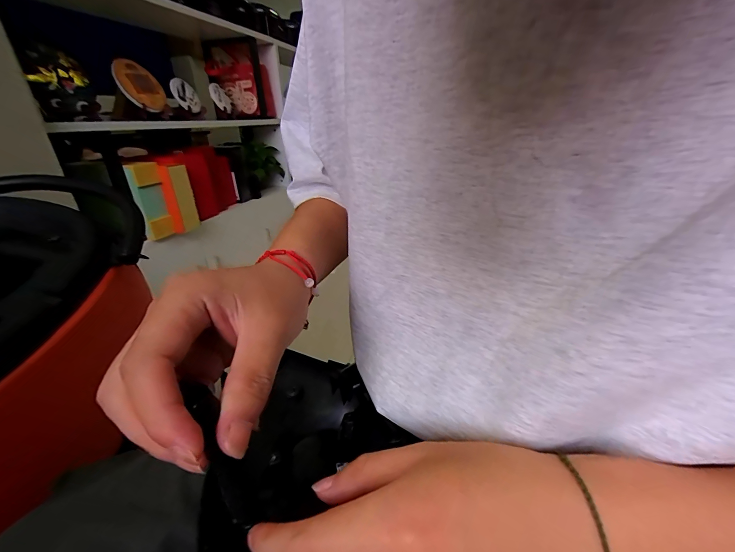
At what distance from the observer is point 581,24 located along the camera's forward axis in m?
0.122

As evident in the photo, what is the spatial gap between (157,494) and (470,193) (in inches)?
13.47

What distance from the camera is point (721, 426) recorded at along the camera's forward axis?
132 millimetres

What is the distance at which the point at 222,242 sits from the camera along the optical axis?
1487mm

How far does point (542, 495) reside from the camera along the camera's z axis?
0.130 metres

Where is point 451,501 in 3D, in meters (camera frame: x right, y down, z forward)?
(0.032, 0.086, 0.124)

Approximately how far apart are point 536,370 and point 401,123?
159 millimetres

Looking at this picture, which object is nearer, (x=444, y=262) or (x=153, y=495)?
(x=444, y=262)

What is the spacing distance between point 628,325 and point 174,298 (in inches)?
7.48

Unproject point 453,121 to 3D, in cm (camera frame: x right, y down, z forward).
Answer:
(4.7, -8.4, 17.6)

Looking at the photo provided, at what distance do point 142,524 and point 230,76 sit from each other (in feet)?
6.069

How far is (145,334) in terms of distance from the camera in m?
0.133

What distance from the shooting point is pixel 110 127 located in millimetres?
1093

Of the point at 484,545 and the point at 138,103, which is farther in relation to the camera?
the point at 138,103

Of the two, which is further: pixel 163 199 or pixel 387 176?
pixel 163 199

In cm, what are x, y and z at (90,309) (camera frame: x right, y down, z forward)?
(-32.2, 3.8, 37.5)

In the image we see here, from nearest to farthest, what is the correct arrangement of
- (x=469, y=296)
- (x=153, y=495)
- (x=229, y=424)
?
(x=229, y=424) < (x=469, y=296) < (x=153, y=495)

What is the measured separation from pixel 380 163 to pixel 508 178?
0.084m

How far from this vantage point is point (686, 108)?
4.44 inches

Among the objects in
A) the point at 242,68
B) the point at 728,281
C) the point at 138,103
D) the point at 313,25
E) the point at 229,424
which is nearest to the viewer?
the point at 728,281

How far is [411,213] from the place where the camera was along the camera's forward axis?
0.699 ft

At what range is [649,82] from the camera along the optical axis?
11.7 cm

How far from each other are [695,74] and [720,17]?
0.015 metres
